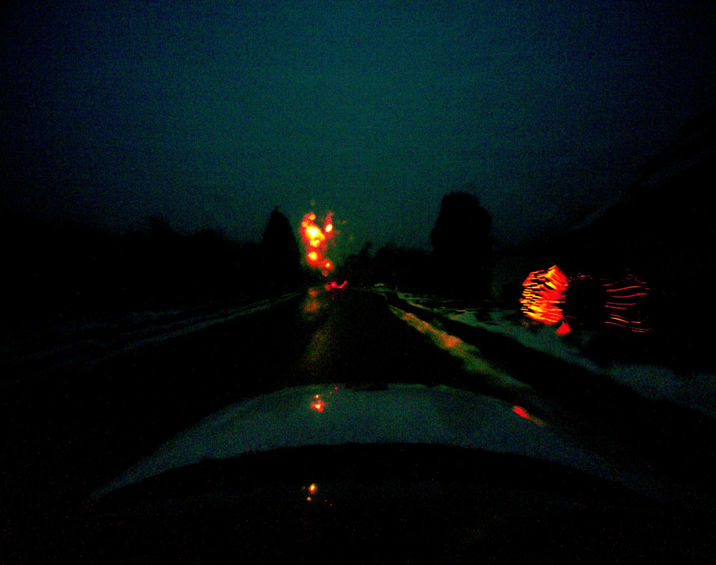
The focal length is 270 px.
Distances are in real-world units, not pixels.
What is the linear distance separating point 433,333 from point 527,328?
267 centimetres

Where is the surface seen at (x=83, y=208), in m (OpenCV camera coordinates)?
(-8.76, -2.25, 8.39)

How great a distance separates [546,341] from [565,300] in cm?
299

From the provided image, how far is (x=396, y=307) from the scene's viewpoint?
14.6 m

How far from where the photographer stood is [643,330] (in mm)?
7454

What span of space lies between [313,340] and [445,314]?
683cm

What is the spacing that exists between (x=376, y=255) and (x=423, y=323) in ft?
169

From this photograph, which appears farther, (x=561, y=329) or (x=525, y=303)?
(x=525, y=303)

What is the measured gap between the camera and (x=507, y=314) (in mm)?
9127

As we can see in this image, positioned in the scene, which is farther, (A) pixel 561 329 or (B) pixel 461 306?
(B) pixel 461 306

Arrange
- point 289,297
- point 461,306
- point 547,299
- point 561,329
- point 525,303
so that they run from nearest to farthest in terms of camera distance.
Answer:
point 561,329, point 547,299, point 525,303, point 461,306, point 289,297

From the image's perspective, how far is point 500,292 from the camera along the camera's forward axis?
1618cm

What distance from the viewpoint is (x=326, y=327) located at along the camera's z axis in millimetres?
9246

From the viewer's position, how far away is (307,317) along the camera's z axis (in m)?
12.0

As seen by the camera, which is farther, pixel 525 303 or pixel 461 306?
pixel 461 306

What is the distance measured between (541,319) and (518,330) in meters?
2.62

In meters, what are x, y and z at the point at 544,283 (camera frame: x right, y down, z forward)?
(6.44, 0.09, 9.49)

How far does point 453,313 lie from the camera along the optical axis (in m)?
11.7

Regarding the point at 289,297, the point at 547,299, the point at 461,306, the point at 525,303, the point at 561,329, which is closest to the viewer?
the point at 561,329

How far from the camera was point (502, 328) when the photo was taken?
26.0 feet

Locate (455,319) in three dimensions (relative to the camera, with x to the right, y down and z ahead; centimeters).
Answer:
(363, 150, 1047)

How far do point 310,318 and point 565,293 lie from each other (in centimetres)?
927

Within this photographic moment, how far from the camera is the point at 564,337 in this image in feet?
19.9
